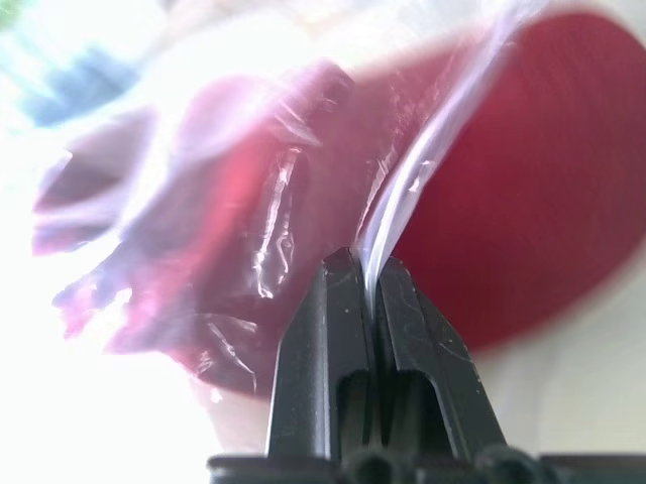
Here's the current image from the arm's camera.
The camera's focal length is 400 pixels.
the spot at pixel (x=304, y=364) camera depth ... 0.062 meters
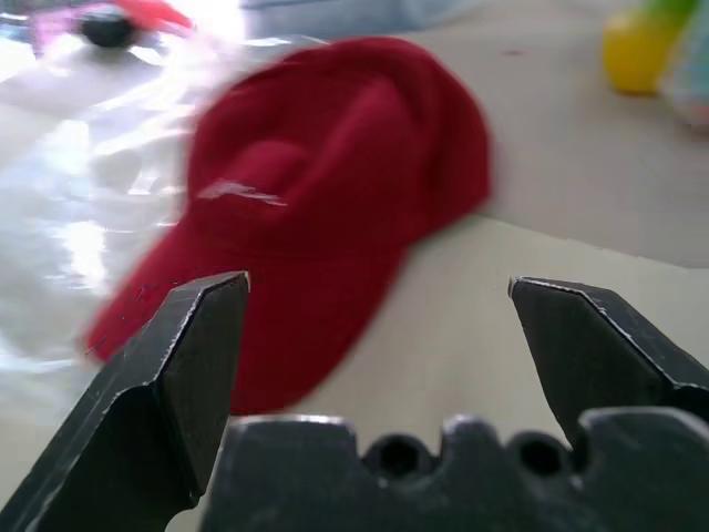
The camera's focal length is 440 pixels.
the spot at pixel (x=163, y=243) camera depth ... 0.205 meters
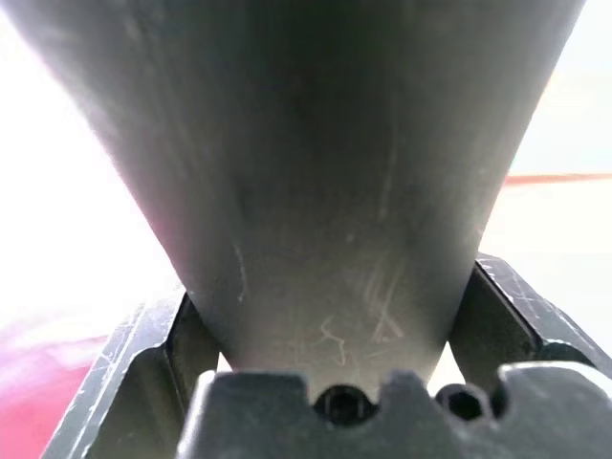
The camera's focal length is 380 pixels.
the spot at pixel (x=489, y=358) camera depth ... 0.070 meters
